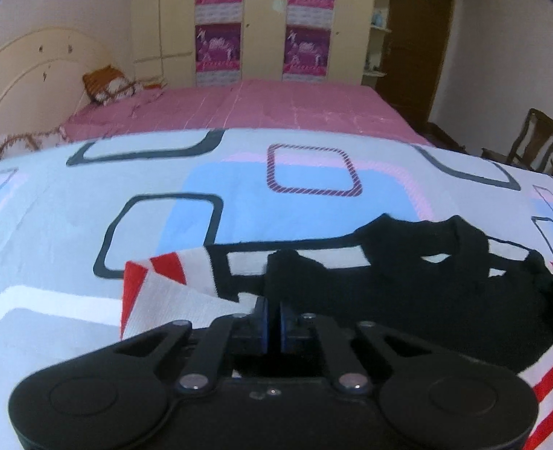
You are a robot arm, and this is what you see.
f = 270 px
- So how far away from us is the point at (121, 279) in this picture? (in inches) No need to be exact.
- 7in
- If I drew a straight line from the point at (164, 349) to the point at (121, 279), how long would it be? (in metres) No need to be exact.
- 0.14m
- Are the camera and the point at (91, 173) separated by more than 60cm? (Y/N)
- N
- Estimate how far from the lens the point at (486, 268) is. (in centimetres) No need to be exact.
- 20cm
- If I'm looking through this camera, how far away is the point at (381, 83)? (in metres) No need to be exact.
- 2.51m
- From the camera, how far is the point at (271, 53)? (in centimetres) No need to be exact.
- 194cm
